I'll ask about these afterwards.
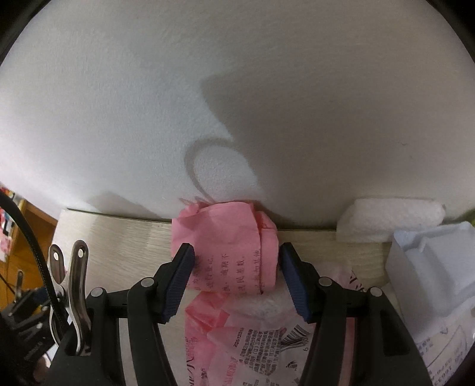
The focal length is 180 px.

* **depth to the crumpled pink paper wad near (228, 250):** 106 mm
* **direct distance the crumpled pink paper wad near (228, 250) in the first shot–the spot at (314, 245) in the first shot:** 63 mm
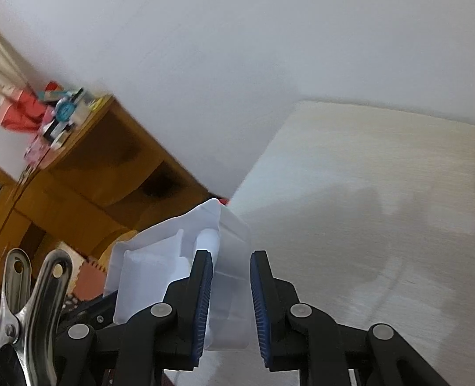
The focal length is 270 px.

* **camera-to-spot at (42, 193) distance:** 1317 mm
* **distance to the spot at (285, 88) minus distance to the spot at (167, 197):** -1151 mm
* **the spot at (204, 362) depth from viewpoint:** 216 mm
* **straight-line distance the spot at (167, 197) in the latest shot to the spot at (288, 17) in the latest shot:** 1354 mm
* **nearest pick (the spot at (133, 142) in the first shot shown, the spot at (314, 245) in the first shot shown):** the spot at (133, 142) in the first shot shown
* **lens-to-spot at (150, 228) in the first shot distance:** 168 mm
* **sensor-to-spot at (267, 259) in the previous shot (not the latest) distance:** 100 mm
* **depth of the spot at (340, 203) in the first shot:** 98 mm
